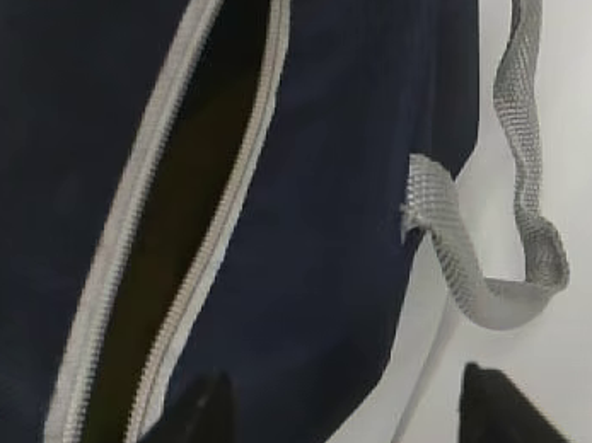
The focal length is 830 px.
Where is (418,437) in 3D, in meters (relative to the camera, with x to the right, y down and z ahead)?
(0.053, 0.094, 0.357)

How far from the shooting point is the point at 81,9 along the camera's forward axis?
0.200m

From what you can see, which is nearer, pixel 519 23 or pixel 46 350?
pixel 46 350

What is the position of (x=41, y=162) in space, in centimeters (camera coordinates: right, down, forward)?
(-5.7, -1.3, 19.5)

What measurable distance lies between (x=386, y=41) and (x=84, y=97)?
2.90 inches

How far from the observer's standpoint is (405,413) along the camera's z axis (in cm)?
36.2

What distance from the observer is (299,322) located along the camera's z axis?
18.8 centimetres

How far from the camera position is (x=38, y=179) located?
0.194 meters

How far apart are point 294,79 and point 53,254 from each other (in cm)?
7.5

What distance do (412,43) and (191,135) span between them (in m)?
0.123

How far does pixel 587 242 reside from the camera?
401mm

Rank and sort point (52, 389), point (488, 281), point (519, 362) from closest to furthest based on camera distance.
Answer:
point (52, 389) < point (488, 281) < point (519, 362)

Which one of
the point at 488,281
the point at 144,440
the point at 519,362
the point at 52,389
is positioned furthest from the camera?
the point at 519,362

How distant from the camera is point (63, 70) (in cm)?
19.8

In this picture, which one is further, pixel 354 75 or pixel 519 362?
pixel 519 362

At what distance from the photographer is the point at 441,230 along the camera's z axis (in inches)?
7.40

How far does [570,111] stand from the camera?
43.9 centimetres

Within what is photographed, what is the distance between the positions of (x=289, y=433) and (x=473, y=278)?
0.205 ft

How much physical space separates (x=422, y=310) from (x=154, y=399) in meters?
0.141

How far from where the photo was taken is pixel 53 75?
19.7 centimetres

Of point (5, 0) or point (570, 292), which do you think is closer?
point (5, 0)

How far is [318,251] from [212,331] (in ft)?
0.102

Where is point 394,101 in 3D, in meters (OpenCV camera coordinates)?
(0.023, -0.028, 0.198)
